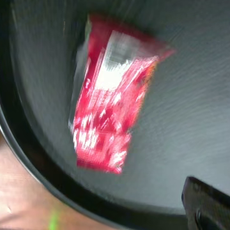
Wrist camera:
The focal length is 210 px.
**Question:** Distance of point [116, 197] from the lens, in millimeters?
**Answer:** 226 mm.

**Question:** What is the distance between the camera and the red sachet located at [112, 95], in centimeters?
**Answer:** Maybe 14.7 cm.

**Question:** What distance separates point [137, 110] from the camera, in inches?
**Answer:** 6.3 in or so.

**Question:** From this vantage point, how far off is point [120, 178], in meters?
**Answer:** Roughly 0.211 m.

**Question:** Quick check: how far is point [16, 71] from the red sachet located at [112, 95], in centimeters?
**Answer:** Roughly 7.3 cm in a straight line.

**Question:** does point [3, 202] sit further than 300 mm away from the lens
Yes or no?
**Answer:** No.

